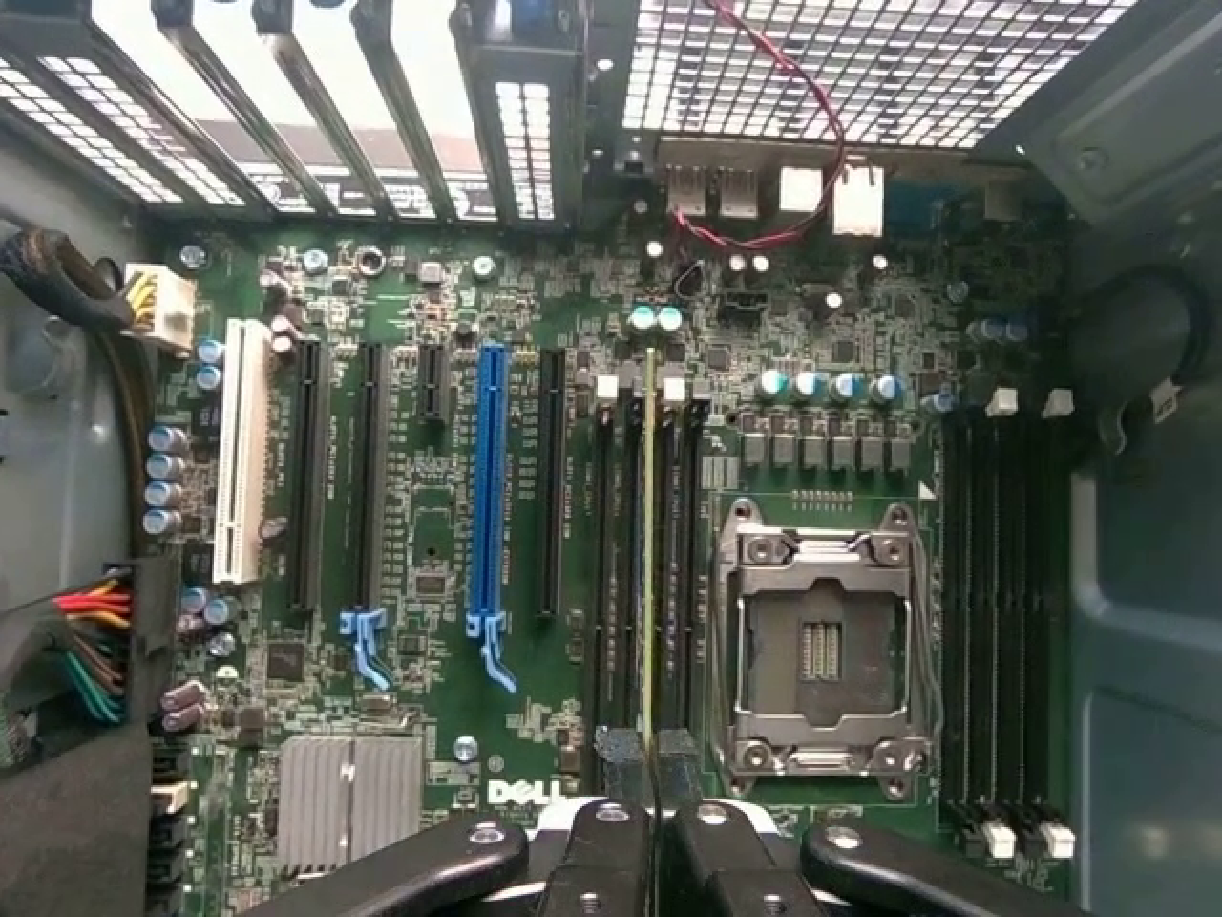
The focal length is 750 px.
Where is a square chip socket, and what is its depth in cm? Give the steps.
Pixel: (821, 650)
Opposite edges: (819, 774), (828, 529)
Span in the image = sqrt((828 - 819)^2 + (774 - 529)^2) = 245 px
Real span ≈ 8.4 cm
Depth = focal length * real span / span in the image = 750 * 8.4 / 245 = 25.7 cm
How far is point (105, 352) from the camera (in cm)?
23.7
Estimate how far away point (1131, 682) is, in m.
0.240
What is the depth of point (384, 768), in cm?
24.8
